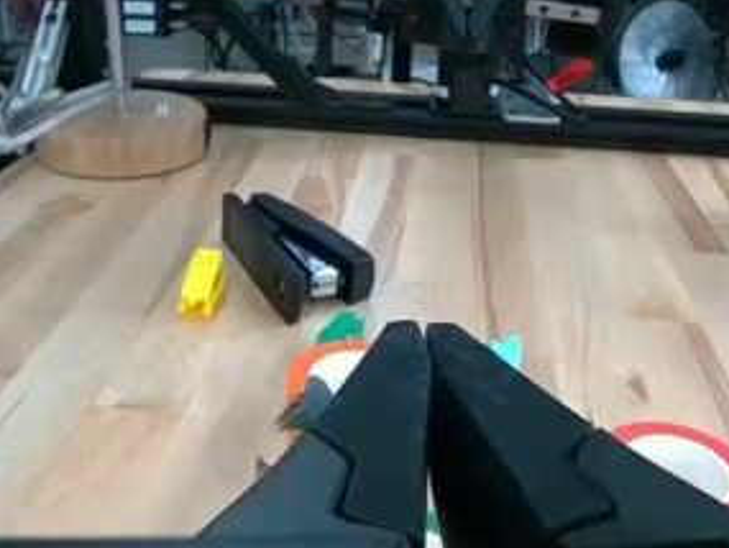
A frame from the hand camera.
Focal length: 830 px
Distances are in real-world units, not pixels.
The vector from pixel (x=162, y=311) to pixel (x=553, y=49) has a length of 12 in.
Out of pixel (x=443, y=436) and pixel (x=172, y=311), the one further from the camera is pixel (x=172, y=311).
The 3D distance between pixel (x=443, y=436) and pixel (x=257, y=331) comes to 14 in.
The distance of pixel (x=172, y=311) from pixel (x=699, y=311) is about 12 in.
Seen from the camera, pixel (x=257, y=331) lies at a depth of 18 in.
The additional distance from the camera to pixel (x=553, y=49), beyond pixel (x=162, y=311), is 4 in.
The distance between the lens and pixel (x=553, y=477) is 3 in.
